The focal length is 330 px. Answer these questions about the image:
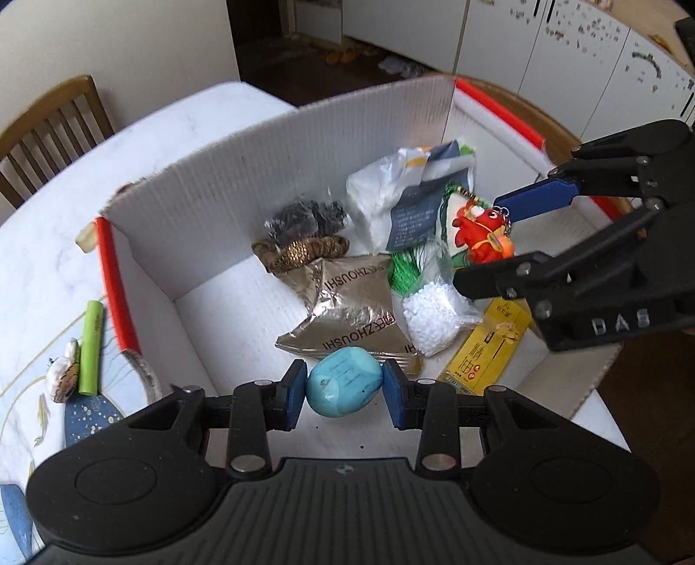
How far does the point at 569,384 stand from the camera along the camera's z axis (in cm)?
12.3

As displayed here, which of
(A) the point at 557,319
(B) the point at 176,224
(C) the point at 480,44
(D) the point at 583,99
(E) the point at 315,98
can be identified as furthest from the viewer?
(E) the point at 315,98

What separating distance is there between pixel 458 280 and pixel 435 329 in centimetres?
5.1

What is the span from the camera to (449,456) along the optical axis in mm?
61

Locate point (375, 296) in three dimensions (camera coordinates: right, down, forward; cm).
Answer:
(1.9, 0.4, 19.2)

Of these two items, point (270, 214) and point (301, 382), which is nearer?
point (301, 382)

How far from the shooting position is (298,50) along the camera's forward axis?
79.64 inches

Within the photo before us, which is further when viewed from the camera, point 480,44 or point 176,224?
point 480,44

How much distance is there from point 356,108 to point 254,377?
0.195 metres

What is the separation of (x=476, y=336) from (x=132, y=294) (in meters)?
0.196

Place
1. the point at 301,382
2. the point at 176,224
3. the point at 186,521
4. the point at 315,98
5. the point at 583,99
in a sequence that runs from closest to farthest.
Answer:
the point at 186,521
the point at 301,382
the point at 176,224
the point at 583,99
the point at 315,98

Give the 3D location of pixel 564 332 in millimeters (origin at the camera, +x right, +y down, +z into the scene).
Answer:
(74, 14, 92)

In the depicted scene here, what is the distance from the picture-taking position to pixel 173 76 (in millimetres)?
837

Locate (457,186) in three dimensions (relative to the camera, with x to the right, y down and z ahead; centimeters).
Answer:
(8.1, -7.4, 21.5)

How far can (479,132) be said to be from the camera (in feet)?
0.740

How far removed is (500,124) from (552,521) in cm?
24.5

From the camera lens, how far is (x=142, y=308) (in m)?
0.145

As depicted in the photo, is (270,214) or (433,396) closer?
(433,396)

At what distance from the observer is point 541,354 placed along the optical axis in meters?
0.215

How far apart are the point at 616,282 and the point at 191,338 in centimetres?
24.5

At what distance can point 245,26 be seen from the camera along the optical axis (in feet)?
6.335

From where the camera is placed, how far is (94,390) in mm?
189

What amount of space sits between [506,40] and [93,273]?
1.826 meters
